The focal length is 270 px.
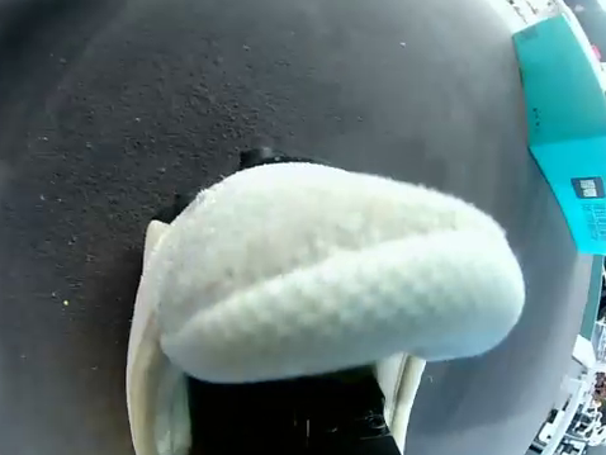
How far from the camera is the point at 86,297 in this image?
0.101 m

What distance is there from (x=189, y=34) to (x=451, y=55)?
0.234 meters

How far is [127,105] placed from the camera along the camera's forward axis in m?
0.110

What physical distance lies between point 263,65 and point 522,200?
0.291 m

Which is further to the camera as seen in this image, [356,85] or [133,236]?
[356,85]

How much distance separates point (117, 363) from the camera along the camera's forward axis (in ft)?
0.342

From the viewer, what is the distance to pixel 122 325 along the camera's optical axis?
0.108 m

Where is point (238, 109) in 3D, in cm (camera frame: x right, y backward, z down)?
(-3.4, -13.0, -6.4)

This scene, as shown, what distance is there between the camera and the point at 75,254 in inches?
3.95

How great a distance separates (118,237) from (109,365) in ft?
0.235

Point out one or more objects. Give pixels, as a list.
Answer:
- shoe (322, 269)

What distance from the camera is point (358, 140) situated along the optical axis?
153 mm

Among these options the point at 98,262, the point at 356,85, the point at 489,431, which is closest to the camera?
the point at 98,262

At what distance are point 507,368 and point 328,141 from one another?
1.084 ft

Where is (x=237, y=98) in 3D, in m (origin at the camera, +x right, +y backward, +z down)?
(-0.035, -0.130, -0.071)

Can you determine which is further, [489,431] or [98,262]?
[489,431]

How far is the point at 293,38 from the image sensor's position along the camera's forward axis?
0.142 meters

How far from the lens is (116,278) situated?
0.354 ft
